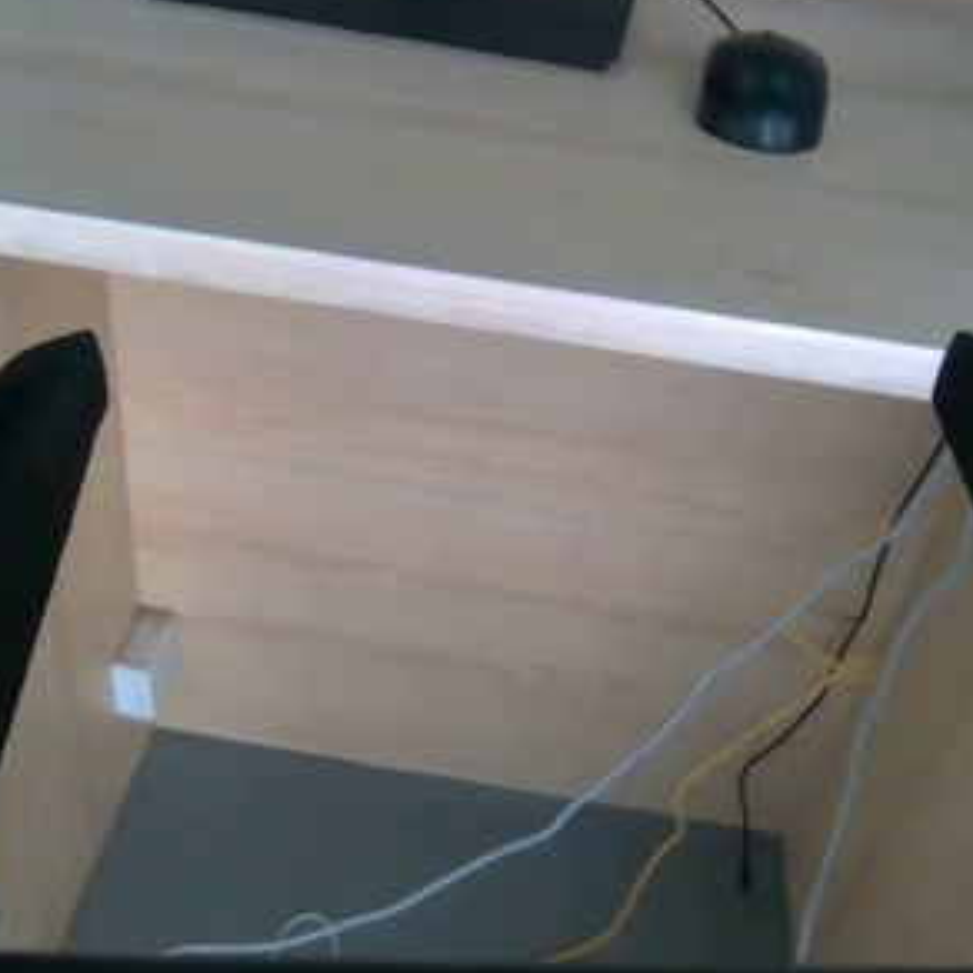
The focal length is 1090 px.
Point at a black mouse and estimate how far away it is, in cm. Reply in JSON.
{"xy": [764, 74], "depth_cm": 42.0}
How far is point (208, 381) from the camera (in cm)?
90.9
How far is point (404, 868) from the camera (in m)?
1.106
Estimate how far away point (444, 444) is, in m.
0.920
